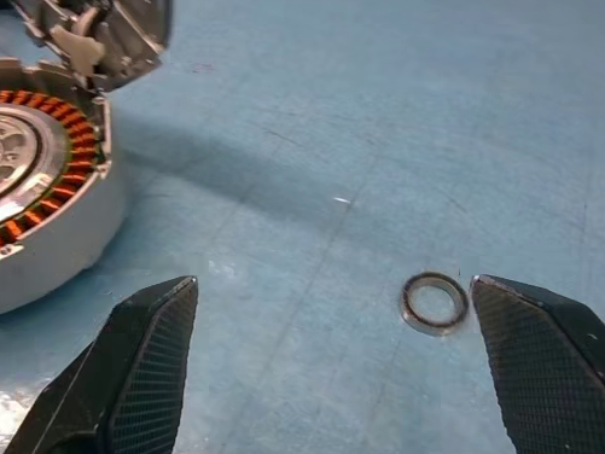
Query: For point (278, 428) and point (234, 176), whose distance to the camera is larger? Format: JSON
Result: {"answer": "point (234, 176)"}
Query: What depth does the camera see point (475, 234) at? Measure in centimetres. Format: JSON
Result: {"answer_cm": 17.4}
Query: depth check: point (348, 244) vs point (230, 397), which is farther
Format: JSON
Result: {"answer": "point (348, 244)"}
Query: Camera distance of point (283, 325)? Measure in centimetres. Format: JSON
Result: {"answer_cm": 14.7}
